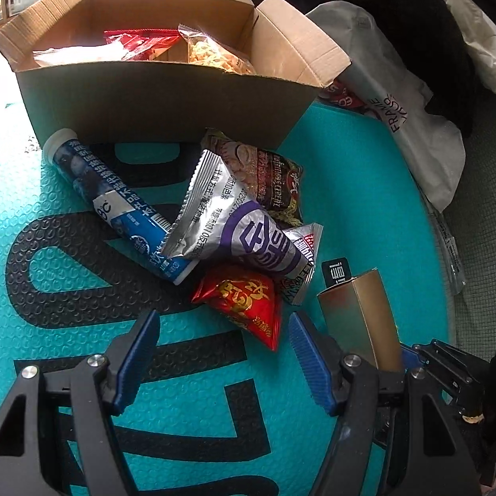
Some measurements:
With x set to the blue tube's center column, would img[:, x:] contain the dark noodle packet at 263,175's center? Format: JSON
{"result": "yes"}

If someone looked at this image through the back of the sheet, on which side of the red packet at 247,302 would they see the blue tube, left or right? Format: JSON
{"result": "right"}

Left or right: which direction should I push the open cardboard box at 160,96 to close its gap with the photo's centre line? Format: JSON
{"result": "right"}

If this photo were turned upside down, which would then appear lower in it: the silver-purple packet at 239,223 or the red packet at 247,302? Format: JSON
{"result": "the silver-purple packet"}

